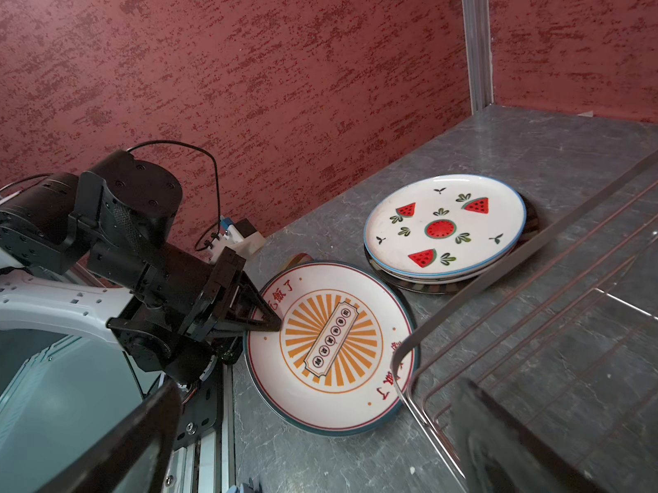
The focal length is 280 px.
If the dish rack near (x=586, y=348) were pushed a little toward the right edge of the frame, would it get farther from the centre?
Yes.

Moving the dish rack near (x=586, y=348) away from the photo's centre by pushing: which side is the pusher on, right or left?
Left.

